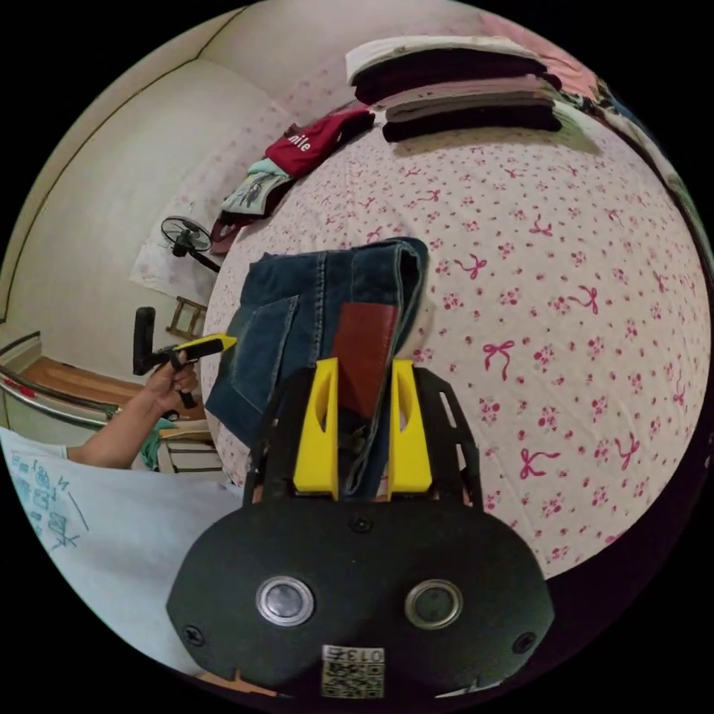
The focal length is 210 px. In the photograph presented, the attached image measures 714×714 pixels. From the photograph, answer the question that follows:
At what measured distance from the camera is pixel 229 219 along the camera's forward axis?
0.58 m

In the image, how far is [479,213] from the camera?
179 mm

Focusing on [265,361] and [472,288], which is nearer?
[472,288]

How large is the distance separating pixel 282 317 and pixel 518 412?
283mm

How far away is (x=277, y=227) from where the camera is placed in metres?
0.47

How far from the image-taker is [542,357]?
0.13 meters

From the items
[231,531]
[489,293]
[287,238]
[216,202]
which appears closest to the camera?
[231,531]

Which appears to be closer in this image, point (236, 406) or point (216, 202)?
point (236, 406)

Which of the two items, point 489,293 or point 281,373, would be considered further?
point 281,373

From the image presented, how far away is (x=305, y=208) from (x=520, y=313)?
1.600 feet

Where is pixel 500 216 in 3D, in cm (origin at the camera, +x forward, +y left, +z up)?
(16.4, -15.7, 16.1)

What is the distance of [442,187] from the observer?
0.697 ft

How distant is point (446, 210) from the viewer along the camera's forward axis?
0.20m

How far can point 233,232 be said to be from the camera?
129.1 centimetres

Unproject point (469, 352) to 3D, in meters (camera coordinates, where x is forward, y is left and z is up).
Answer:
(0.166, -0.097, 0.009)

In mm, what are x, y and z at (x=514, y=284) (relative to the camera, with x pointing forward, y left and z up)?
(151, -142, 71)

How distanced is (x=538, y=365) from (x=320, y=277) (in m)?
0.23

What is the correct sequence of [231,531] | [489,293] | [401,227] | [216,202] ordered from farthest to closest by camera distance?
[216,202] → [401,227] → [489,293] → [231,531]

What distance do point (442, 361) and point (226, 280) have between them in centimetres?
72.7

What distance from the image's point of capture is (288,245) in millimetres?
389

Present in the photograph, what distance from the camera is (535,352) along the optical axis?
13.3cm

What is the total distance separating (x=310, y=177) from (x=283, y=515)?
0.73 metres

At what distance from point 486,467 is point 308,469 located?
0.491ft
